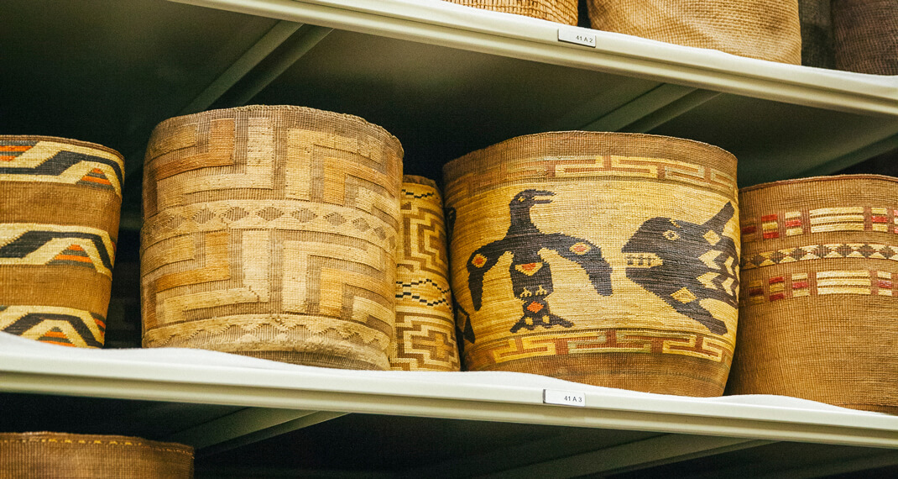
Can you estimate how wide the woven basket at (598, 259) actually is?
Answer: 26 cm
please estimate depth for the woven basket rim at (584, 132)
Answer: 125 cm
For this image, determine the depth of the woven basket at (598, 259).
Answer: 124 cm
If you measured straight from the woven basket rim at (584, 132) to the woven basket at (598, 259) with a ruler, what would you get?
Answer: 11 cm
